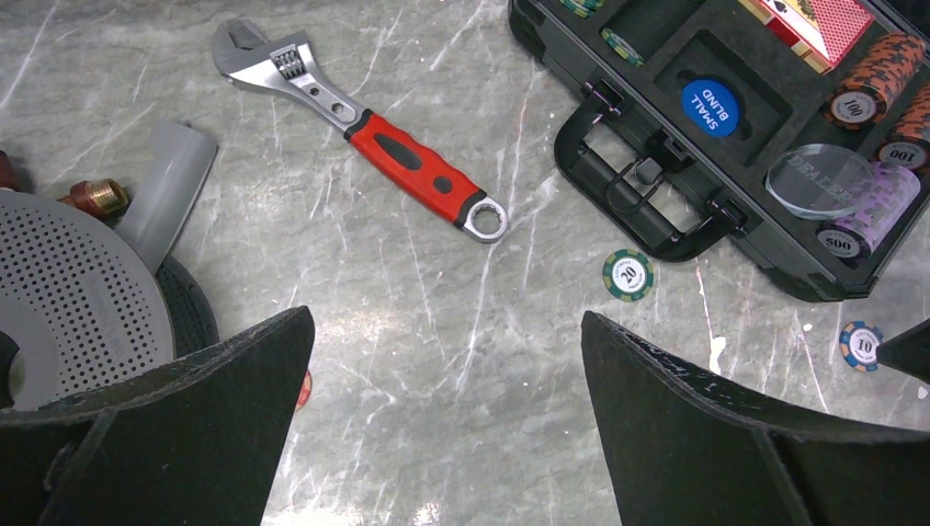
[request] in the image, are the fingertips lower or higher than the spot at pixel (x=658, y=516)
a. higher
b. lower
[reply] a
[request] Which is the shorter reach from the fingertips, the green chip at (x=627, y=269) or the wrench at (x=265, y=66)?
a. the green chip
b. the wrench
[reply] a
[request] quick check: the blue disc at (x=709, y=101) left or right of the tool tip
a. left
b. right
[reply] b
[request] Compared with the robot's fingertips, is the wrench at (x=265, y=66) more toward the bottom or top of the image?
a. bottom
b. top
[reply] b
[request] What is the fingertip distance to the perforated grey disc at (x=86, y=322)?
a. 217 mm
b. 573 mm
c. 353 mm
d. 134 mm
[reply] a
